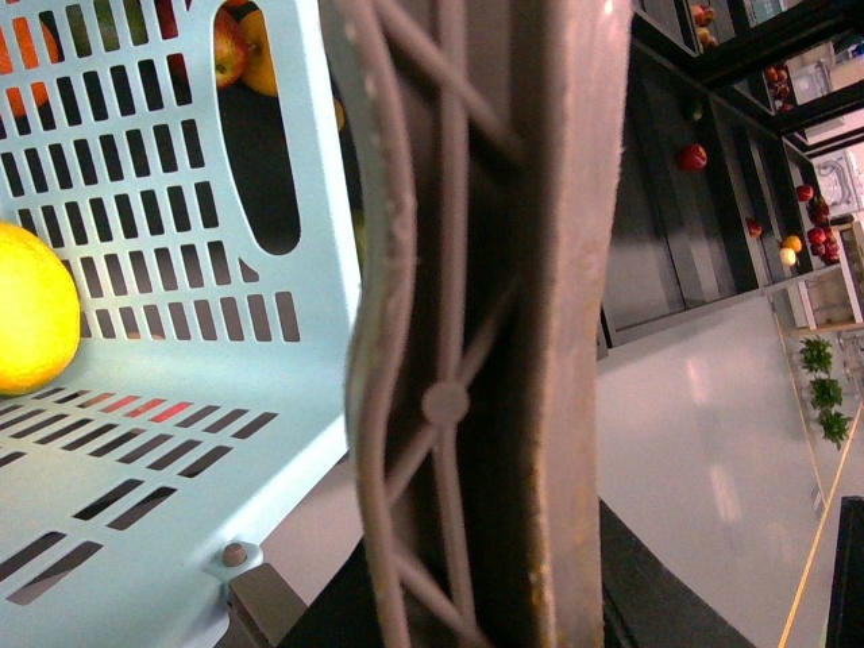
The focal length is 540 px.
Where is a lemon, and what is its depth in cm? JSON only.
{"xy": [27, 312], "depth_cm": 24.8}
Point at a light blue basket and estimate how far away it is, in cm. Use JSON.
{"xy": [162, 446], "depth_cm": 22.1}
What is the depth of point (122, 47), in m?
0.24
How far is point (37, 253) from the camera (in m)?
0.26
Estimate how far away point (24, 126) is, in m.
0.27
